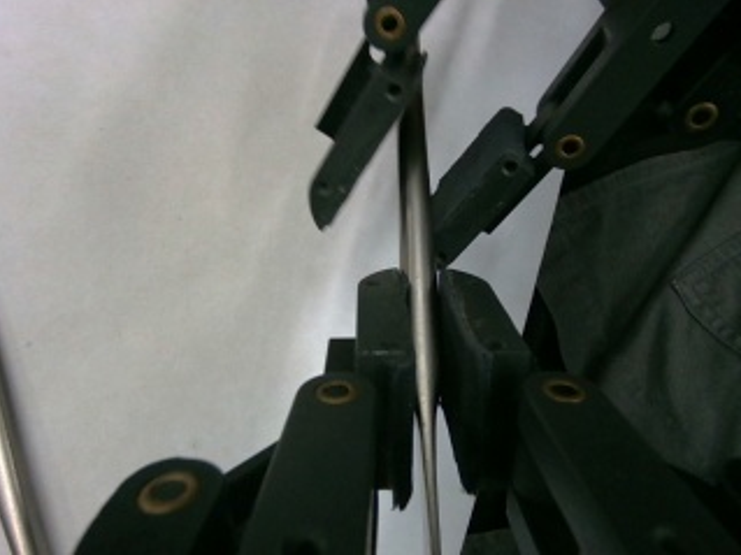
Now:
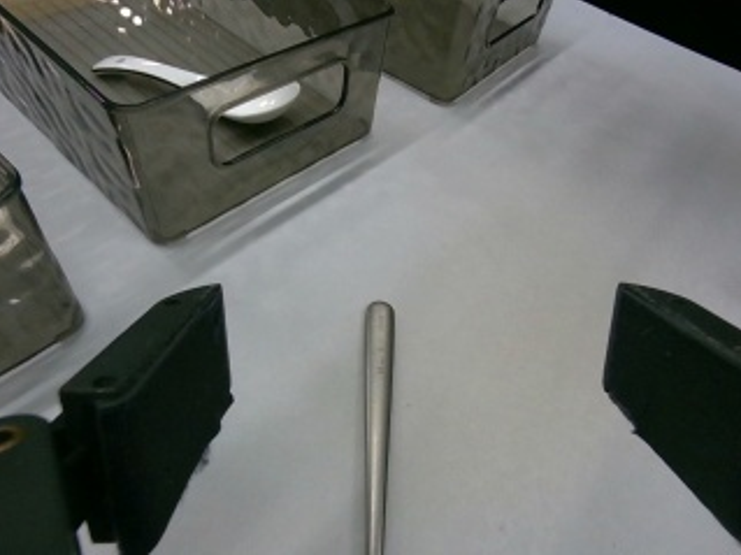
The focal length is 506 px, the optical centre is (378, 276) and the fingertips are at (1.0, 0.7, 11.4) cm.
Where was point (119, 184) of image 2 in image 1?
out of view
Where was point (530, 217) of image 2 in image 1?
out of view
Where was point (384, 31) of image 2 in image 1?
out of view
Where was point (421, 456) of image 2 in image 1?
[65, 404]
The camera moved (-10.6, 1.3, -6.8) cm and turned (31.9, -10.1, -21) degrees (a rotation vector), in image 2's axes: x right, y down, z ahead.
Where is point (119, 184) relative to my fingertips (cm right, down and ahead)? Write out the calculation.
Match in image 1: out of view, so can't triangulate
Depth ≈ 22.5 cm
Right of the camera = (x − centre x) × depth ÷ focal length = (119 − 378) × 22.5 ÷ 506 = -11.5 cm
Down from the camera = (y − centre y) × depth ÷ focal length = (184 − 276) × 22.5 ÷ 506 = -4.1 cm
Offset = (right, down, depth) − fingertips = (-11.5, -4.1, 22.5) − (1.0, 0.7, 11.4) = (-12.5, -4.8, 11.1) cm
Is that point where the fingertips would close? no
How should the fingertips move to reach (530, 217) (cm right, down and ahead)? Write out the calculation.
Match in image 1: out of view, so can't triangulate
Depth ≈ 28.9 cm
Right of the camera = (x − centre x) × depth ÷ focal length = (530 − 378) × 28.9 ÷ 506 = 8.7 cm
Down from the camera = (y − centre y) × depth ÷ focal length = (217 − 276) × 28.9 ÷ 506 = -3.4 cm
Offset = (right, down, depth) − fingertips = (8.7, -3.4, 28.9) − (1.0, 0.7, 11.4) = (7.7, -4.1, 17.5) cm
Is that point where the fingertips would close? no
